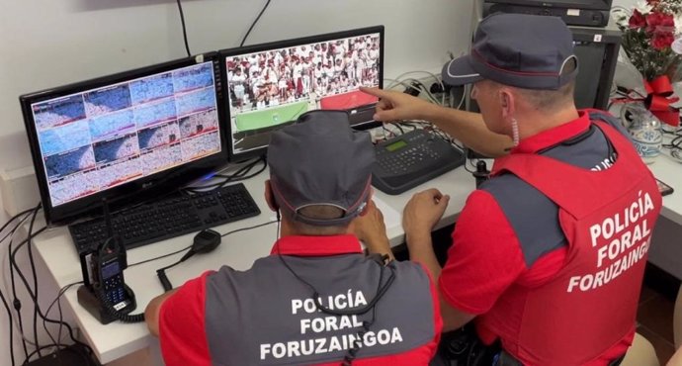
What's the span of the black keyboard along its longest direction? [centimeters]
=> 44 centimetres
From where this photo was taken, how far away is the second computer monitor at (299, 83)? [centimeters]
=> 264 centimetres
